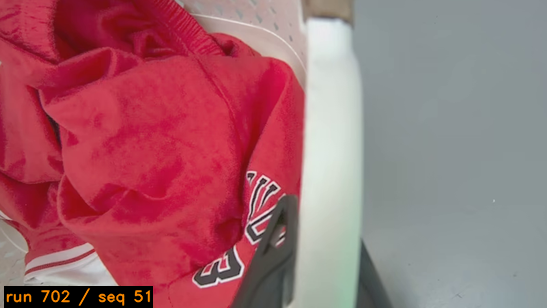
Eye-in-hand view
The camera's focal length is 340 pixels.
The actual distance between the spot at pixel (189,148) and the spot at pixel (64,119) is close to 0.060 m.
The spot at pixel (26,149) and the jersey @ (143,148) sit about 0.081 m from each other.
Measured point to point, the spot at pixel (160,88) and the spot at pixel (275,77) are 0.063 m apart.
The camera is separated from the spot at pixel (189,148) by 0.180 m.
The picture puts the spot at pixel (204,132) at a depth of 0.181 m.
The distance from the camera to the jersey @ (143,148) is 0.174 m.
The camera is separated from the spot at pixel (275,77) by 0.202 m.
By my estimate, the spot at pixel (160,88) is 0.178 m from the camera.
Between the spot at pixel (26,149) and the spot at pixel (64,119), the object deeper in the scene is the spot at pixel (26,149).
